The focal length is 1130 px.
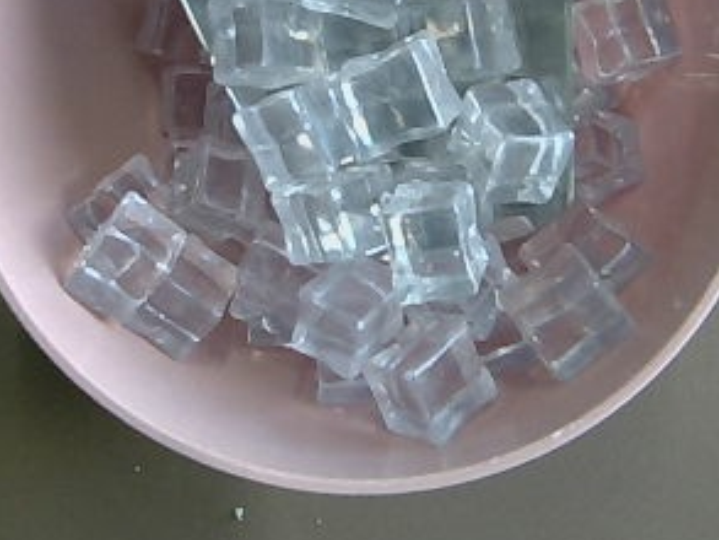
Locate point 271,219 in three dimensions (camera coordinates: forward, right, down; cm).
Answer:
(30.4, -2.4, -1.3)

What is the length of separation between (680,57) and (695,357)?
0.349 ft

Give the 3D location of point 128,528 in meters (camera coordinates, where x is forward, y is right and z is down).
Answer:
(0.369, -0.074, 0.082)

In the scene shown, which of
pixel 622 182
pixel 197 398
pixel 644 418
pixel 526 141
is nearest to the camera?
pixel 526 141

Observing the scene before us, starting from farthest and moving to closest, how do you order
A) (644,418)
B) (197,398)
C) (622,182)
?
1. (644,418)
2. (622,182)
3. (197,398)

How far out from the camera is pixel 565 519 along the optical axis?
0.371m

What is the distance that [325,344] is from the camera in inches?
11.52

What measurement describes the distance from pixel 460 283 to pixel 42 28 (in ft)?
0.432

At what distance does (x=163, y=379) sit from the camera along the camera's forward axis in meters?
0.296

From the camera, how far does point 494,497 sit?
1.214ft

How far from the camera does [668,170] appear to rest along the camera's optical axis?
31.1 cm

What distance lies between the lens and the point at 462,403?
0.291m

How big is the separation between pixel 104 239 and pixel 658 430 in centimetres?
18.7

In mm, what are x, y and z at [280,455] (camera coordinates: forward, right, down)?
(281, -19, 45)

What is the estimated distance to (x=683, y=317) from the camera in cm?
27.2

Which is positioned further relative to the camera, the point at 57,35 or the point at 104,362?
the point at 57,35

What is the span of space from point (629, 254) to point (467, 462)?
71mm

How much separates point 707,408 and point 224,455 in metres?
0.172

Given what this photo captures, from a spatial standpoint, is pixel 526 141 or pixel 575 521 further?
pixel 575 521

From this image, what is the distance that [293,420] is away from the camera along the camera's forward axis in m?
0.304

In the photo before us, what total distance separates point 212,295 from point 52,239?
4.5cm

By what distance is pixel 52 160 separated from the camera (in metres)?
0.307

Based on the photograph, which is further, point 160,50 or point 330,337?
point 160,50
